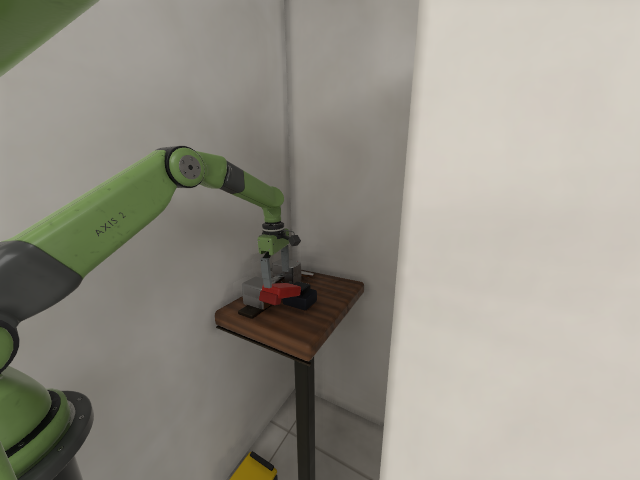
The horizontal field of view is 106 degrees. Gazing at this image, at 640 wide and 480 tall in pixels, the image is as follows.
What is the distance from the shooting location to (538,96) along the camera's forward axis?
5.71 inches

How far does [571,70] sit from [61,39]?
78.6cm

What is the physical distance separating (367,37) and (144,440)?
1511 mm

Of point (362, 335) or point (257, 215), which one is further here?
point (362, 335)

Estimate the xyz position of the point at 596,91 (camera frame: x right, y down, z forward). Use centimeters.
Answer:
(15.4, -8.3, 13.4)

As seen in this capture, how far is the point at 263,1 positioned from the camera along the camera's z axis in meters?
0.905

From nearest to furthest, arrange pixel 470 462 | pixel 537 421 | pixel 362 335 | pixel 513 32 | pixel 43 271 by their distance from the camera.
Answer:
pixel 513 32 → pixel 537 421 → pixel 470 462 → pixel 43 271 → pixel 362 335

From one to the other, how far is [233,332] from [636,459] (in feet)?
2.890

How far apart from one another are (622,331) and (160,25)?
3.183 ft

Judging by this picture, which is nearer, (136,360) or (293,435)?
(136,360)

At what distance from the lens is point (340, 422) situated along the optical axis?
126.9 centimetres

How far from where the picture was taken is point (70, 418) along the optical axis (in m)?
0.317

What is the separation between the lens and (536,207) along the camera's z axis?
0.157 metres

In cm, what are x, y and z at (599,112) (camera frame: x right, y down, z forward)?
(15.7, -7.1, 13.5)

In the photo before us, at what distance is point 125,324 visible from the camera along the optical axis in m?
0.625

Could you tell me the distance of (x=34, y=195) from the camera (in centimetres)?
46.3

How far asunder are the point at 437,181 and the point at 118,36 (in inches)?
30.60

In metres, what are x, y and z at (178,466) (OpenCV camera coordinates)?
(-0.479, 0.766, 0.814)

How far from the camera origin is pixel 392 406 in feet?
0.799

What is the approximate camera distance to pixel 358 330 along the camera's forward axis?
1.187 meters

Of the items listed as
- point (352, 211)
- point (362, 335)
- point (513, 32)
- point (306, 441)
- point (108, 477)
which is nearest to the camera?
point (513, 32)

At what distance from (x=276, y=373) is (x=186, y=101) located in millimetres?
1261
